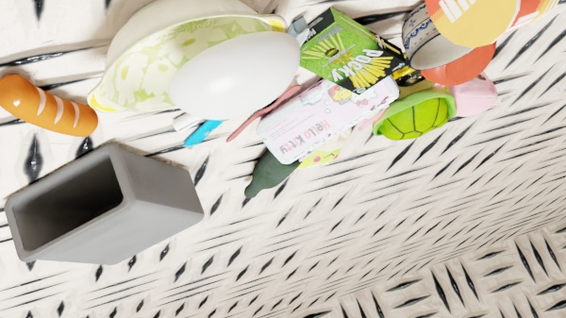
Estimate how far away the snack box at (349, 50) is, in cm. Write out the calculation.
Edges: (310, 22), (404, 76)
Actual size ≈ 13.5 cm
Size in pixels = sqrt((404 - 310)^2 + (76 - 22)^2) = 108 px
Focal length ≈ 870 px
Distance = focal length * actual size / size in pixels = 870 * 13.5 / 108 = 108.8 cm
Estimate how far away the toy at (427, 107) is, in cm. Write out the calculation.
Edges: (373, 130), (494, 84)
Actual size ≈ 20.0 cm
Size in pixels = sqrt((494 - 373)^2 + (130 - 84)^2) = 129 px
Distance = focal length * actual size / size in pixels = 870 * 20.0 / 129 = 134.9 cm
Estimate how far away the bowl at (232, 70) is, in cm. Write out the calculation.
Edges: (175, 106), (298, 44)
Actual size ≈ 14.7 cm
Size in pixels = sqrt((298 - 175)^2 + (106 - 44)^2) = 138 px
Distance = focal length * actual size / size in pixels = 870 * 14.7 / 138 = 92.7 cm
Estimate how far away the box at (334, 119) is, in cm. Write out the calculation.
Edges: (269, 151), (389, 76)
Actual size ≈ 19.6 cm
Size in pixels = sqrt((389 - 269)^2 + (151 - 76)^2) = 142 px
Distance = focal length * actual size / size in pixels = 870 * 19.6 / 142 = 120.1 cm
